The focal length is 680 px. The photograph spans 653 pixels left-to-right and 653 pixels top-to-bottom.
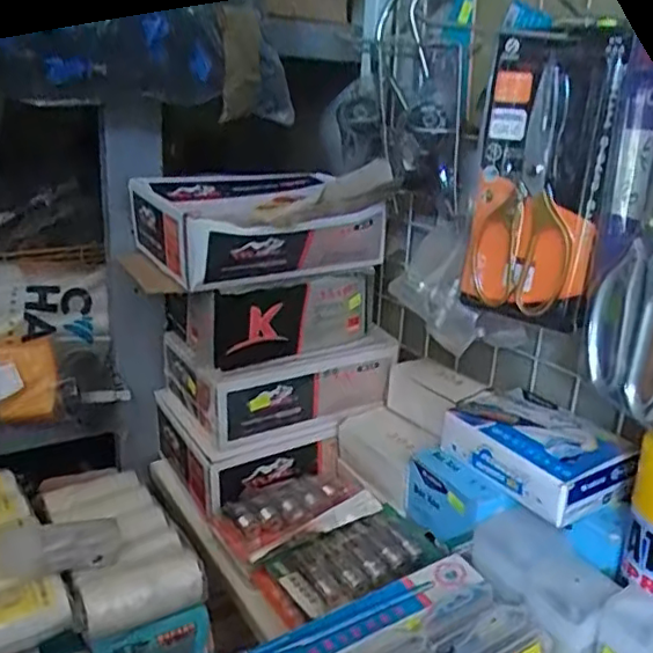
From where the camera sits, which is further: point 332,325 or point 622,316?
point 332,325

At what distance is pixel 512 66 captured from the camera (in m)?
0.578

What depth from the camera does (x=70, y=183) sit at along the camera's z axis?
1.036 m

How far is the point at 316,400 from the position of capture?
0.722m

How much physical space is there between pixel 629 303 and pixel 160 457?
22.44 inches

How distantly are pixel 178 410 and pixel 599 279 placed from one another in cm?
46.1

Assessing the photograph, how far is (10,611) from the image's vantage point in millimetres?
489

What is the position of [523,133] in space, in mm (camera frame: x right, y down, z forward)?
(168, -164, 577)

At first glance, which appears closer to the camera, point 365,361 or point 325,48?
point 365,361

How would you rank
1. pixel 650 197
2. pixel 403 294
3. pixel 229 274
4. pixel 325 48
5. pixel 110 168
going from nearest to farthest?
1. pixel 650 197
2. pixel 229 274
3. pixel 403 294
4. pixel 110 168
5. pixel 325 48

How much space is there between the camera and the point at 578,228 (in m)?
0.547

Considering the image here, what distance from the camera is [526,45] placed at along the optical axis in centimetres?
56.6

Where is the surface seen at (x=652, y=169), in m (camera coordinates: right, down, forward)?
(0.216, -0.104, 0.449)

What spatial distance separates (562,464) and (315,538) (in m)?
0.225

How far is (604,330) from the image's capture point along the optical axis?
1.605ft

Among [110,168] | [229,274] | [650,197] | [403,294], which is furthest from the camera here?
[110,168]

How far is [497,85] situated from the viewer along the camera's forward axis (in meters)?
0.583

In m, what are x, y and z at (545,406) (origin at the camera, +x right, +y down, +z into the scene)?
(0.205, 0.075, 0.635)

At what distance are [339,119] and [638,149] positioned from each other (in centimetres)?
35.2

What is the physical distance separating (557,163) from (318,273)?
252 millimetres

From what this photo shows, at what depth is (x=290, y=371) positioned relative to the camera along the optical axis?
0.693m

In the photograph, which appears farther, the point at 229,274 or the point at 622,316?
the point at 229,274

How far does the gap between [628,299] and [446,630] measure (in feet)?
0.894
